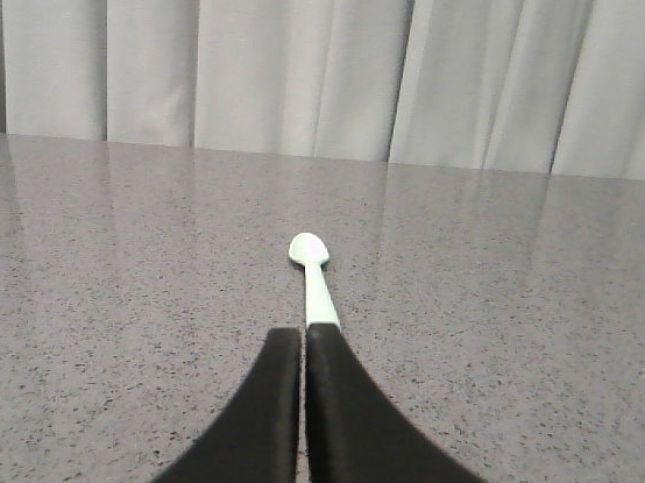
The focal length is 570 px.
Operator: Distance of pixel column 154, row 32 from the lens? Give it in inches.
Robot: 28.8
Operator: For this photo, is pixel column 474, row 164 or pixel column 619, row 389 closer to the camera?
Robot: pixel column 619, row 389
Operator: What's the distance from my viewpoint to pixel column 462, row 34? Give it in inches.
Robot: 29.7
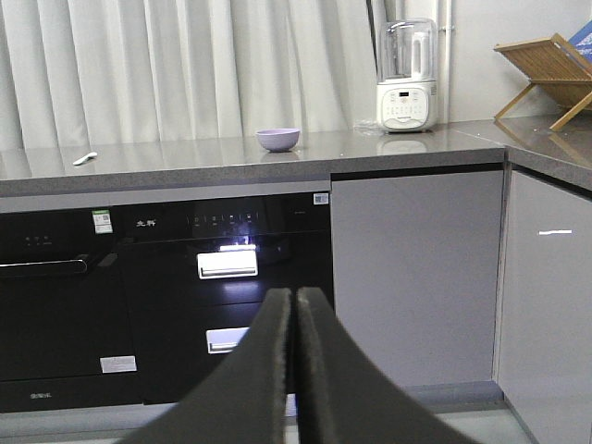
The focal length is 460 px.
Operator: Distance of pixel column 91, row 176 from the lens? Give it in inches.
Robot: 46.9
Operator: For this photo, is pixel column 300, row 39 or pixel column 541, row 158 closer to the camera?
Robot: pixel column 541, row 158
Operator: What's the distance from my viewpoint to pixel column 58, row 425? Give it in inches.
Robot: 56.3
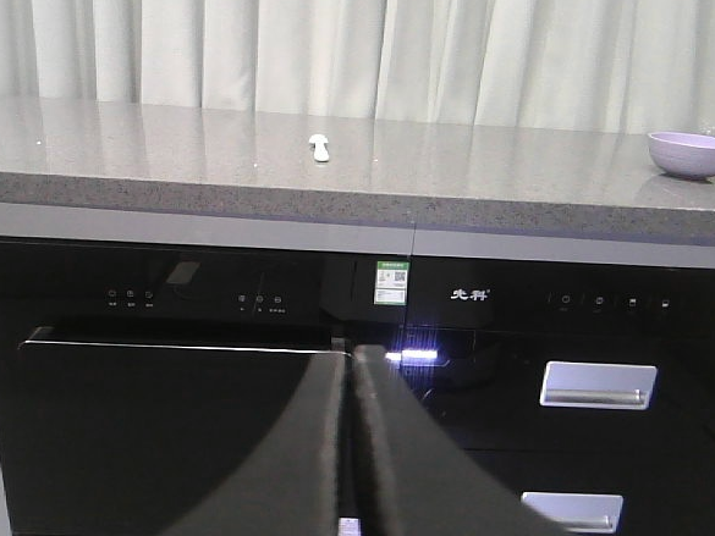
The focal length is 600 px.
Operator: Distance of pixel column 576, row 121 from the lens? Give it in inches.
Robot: 54.3
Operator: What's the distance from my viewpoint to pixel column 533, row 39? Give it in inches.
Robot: 52.0
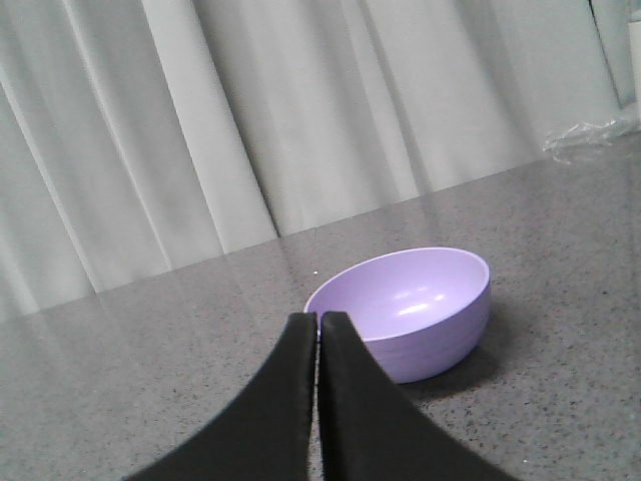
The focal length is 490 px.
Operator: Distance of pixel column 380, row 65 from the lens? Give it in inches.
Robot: 29.9
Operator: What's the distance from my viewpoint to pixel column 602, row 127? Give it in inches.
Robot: 29.4
